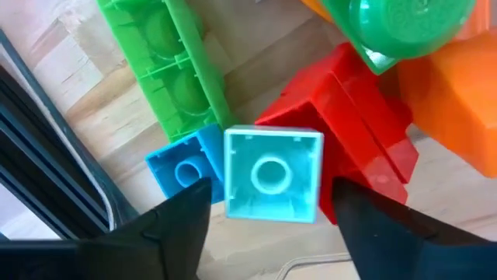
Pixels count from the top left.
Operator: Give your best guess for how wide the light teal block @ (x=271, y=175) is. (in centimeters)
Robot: The light teal block @ (x=271, y=175) measures 3.2 centimeters across.
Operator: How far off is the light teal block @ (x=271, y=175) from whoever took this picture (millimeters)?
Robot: Along the camera's viewing axis, the light teal block @ (x=271, y=175) is 89 millimeters out.
